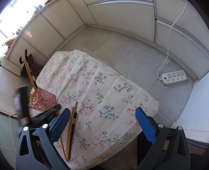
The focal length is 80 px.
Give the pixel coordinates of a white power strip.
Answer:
(173, 77)

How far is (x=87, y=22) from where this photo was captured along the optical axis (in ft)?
2.999

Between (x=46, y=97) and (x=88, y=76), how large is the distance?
0.635ft

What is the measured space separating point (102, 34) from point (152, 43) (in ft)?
1.891

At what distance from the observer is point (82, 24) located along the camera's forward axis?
0.980 m

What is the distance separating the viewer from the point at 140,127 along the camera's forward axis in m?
0.168

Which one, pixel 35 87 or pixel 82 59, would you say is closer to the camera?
pixel 35 87

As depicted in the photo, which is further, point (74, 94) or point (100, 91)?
point (74, 94)

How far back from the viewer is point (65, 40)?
1021 mm

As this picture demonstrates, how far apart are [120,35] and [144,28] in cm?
34.6

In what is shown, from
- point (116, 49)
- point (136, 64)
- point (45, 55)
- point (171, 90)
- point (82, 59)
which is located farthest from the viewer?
point (45, 55)

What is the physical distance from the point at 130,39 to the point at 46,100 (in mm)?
782

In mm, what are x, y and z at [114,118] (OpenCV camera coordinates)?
(30, 83, 199)

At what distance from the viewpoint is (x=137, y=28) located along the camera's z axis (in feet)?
1.435

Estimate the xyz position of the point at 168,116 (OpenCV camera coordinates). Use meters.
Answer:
(0.376, 0.174, 0.328)

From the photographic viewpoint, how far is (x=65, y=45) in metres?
1.067

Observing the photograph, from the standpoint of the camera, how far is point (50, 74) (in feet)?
1.271

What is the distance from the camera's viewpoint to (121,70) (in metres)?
0.548
